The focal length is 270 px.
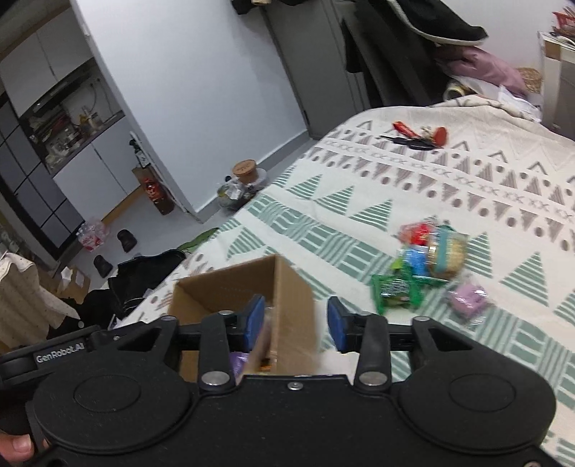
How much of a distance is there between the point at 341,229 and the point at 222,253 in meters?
0.216

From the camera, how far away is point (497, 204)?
318 mm

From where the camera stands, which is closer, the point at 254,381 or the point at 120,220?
the point at 254,381

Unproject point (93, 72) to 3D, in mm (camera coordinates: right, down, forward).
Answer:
(-2071, -1689, 1776)

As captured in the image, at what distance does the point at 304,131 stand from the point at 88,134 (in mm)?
2005

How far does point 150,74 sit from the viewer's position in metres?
0.996

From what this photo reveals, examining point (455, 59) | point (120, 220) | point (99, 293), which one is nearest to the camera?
point (455, 59)

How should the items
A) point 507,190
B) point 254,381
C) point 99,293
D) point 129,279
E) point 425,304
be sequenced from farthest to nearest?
point 99,293, point 129,279, point 507,190, point 425,304, point 254,381

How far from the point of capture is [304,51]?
1.261 metres

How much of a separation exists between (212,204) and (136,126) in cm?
62.0

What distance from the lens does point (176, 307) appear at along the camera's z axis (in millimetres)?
301

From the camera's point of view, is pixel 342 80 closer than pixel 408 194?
No

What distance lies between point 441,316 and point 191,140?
1388 mm

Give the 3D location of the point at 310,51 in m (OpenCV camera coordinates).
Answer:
(0.087, -1.024, 1.232)

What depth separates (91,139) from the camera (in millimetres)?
1786

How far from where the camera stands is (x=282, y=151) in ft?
5.465

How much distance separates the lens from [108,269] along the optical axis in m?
1.503

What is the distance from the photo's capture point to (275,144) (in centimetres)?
163.7

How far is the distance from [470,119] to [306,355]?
569mm

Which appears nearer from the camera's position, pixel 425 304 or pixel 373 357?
pixel 373 357

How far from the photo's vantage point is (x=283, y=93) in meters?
1.526

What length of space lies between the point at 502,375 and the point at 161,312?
0.491 metres

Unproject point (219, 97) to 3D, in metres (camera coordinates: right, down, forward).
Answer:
(-0.411, -0.760, 1.288)
